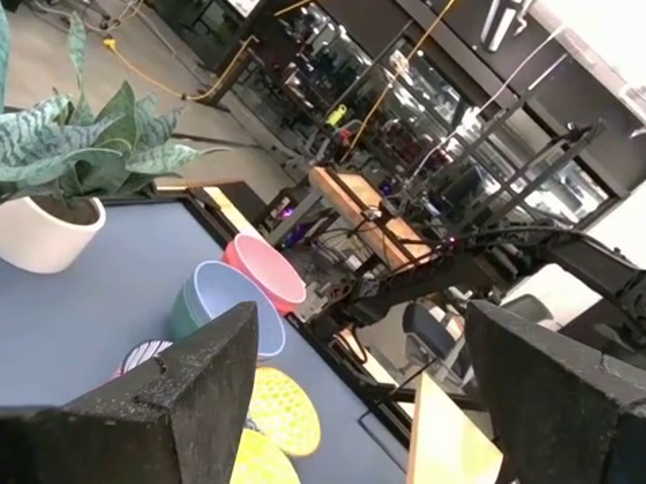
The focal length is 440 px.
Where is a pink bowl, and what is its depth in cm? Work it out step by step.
Position in the image: (252, 256)
Endpoints: (232, 239), (301, 302)
Size in pixels = sqrt((301 - 232)^2 + (302 - 239)^2) = 93 px
True size ≈ 15.0 cm
Distance = focal length * true size / size in pixels = 440 * 15.0 / 93 = 71.0 cm
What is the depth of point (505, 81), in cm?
401.4
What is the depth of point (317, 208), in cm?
228.4
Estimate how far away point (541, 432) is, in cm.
7.7
